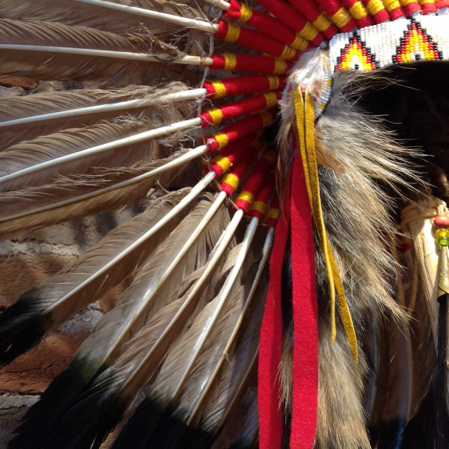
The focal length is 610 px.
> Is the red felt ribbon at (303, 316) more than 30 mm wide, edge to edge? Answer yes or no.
No.
